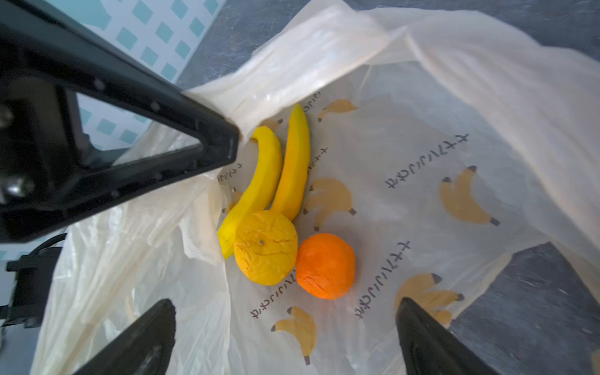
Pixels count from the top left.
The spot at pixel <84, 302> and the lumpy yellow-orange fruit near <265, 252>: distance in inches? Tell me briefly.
approx 5.4 in
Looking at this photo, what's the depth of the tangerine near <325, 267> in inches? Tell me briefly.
Approximately 8.9 in.
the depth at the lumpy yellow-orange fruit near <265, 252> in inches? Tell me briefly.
Looks like 8.6 in.
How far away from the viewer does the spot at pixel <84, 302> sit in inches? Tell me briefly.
It's roughly 3.7 in from the lens.
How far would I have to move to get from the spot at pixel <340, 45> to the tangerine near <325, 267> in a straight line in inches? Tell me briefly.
Somewhere around 7.7 in.
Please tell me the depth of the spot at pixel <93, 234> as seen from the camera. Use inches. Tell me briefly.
Around 3.7 in.
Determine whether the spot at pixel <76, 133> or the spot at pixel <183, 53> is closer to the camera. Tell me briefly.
The spot at pixel <76, 133> is in front.
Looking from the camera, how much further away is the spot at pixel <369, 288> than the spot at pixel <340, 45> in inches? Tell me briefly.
6.8 in, approximately.
